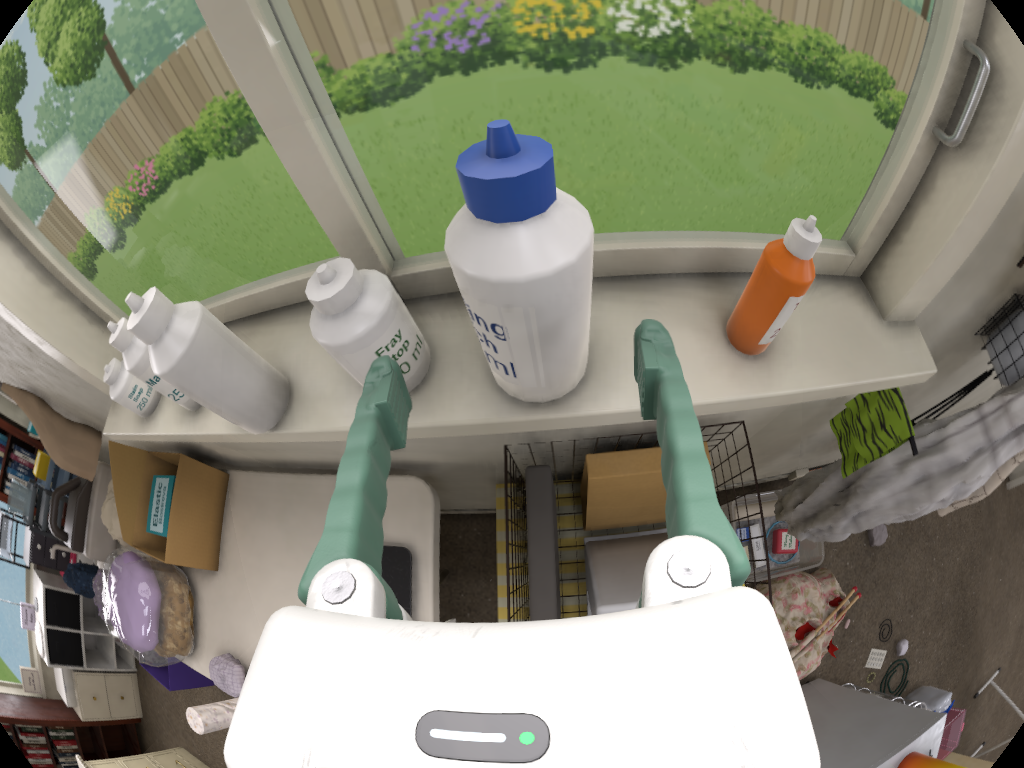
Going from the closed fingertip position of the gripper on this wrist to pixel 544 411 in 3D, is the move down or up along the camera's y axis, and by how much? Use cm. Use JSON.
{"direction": "down", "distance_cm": 2.9}

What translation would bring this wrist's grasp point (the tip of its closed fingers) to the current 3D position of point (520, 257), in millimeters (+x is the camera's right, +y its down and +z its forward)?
(1, -49, -16)

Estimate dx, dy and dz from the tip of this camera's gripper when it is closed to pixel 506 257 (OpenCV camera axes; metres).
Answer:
(-0.005, -0.049, -0.015)

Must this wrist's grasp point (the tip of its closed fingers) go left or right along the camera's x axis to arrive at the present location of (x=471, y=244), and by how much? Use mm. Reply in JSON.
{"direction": "left", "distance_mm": 22}

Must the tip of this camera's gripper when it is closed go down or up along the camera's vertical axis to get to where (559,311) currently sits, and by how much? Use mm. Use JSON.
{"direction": "up", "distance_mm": 30}

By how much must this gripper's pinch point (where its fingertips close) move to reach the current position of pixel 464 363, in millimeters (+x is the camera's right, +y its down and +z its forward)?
(-43, -9, 138)

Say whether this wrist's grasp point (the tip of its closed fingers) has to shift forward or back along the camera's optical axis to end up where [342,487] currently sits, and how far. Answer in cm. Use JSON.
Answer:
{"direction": "back", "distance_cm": 7.2}

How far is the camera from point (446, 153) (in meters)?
0.848

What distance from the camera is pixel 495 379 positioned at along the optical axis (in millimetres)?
303

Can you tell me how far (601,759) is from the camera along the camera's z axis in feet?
0.096

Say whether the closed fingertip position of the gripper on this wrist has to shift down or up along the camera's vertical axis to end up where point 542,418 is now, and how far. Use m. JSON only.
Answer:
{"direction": "down", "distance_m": 0.035}

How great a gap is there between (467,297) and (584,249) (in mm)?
68

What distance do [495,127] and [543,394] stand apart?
0.610ft

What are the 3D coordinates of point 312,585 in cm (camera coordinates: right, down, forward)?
(-4.7, 4.8, 7.0)

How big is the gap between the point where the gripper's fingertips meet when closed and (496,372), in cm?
9.3

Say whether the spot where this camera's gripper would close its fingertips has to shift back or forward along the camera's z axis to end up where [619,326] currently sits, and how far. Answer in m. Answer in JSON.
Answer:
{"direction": "forward", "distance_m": 0.133}

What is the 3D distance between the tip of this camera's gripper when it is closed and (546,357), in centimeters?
5.4

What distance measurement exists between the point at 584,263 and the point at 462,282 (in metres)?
0.063

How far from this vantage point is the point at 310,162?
0.677ft

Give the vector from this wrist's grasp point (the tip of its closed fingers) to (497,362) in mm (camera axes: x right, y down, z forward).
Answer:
(-12, -6, 70)
